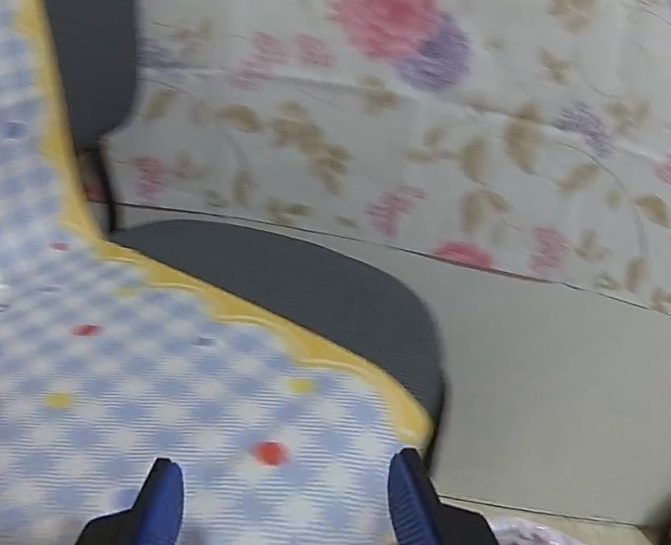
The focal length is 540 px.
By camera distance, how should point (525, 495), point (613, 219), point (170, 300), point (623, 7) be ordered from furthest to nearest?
point (525, 495), point (613, 219), point (623, 7), point (170, 300)

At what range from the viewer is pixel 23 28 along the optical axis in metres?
0.387

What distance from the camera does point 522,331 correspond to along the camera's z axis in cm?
66.6

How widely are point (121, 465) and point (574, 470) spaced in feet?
2.431

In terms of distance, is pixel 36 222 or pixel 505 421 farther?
pixel 505 421

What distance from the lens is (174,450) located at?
9.70 inches

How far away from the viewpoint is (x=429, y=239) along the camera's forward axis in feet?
2.089

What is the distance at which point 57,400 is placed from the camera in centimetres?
26.7

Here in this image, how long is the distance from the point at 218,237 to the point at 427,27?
0.318m

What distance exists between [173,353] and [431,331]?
0.188 meters

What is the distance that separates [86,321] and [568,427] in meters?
0.667

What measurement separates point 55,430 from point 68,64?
1.165 ft

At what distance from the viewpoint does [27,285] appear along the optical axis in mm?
388

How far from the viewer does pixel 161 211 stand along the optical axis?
680 mm

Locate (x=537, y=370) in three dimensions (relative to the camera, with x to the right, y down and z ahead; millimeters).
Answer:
(278, 127, 687)

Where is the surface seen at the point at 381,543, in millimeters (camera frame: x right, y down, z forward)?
(29, 151, 273)

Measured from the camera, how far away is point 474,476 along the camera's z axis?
0.785 m

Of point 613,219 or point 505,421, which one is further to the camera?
point 505,421

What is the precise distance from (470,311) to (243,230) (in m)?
0.324

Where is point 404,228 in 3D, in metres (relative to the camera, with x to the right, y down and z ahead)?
(0.083, -0.053, 0.636)

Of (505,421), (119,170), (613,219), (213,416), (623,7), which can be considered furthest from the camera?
(505,421)

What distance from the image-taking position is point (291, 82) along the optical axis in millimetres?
583

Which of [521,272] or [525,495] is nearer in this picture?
[521,272]
